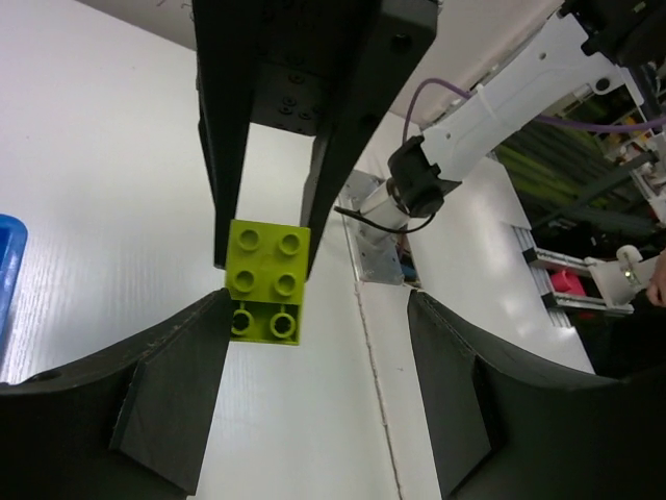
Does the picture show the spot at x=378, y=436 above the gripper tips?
Nope.

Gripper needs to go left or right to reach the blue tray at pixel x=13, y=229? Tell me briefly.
My answer: left.

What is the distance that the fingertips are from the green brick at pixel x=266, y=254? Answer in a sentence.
Distance is 3.1 centimeters.

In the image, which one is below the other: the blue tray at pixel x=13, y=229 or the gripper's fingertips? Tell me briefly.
The gripper's fingertips appear below the blue tray at pixel x=13, y=229 in the image.

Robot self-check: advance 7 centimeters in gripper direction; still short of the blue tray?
Yep

